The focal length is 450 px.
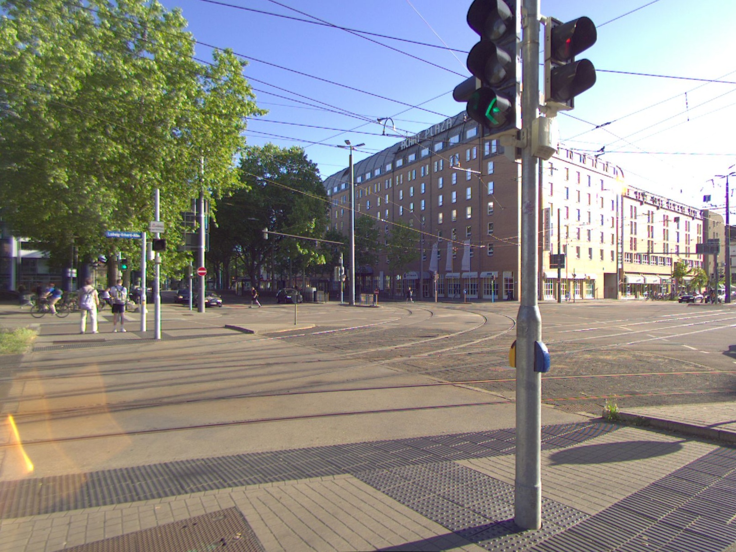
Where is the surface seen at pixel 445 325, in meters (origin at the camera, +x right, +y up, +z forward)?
(3.11, -1.89, 17.84)

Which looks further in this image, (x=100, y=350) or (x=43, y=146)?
(x=43, y=146)

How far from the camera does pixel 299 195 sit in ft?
186

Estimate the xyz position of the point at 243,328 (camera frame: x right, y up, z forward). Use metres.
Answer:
(-4.46, -1.81, 16.72)

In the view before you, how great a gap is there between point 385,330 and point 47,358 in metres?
9.29

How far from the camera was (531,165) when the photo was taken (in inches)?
116

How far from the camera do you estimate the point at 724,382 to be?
24.0 feet

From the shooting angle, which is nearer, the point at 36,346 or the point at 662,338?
the point at 36,346

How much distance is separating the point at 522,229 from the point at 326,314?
22043 millimetres

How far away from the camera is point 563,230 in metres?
65.8

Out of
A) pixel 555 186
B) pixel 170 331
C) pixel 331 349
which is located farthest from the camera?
pixel 555 186

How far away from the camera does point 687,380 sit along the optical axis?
24.8 ft

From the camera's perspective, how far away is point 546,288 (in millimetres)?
62743

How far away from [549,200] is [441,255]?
58.7 feet

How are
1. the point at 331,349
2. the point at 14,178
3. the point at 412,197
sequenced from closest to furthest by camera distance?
the point at 331,349
the point at 14,178
the point at 412,197

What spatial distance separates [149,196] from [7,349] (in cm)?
2273

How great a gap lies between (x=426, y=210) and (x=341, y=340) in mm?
63757

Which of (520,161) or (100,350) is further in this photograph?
(100,350)

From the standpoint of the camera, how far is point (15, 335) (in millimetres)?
14105

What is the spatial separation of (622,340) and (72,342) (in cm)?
1560

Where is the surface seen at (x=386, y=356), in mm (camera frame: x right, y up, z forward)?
(439, -1792, 10437)

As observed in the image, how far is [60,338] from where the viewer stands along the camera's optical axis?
1375cm

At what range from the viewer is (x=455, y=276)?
6875 centimetres
